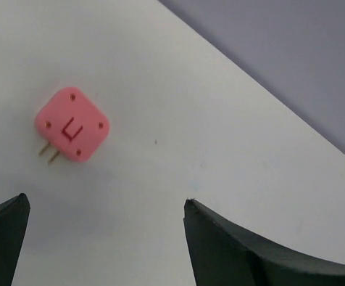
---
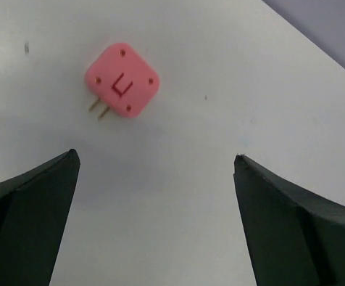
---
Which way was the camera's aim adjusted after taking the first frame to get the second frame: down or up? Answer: down
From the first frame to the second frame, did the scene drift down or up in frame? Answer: up
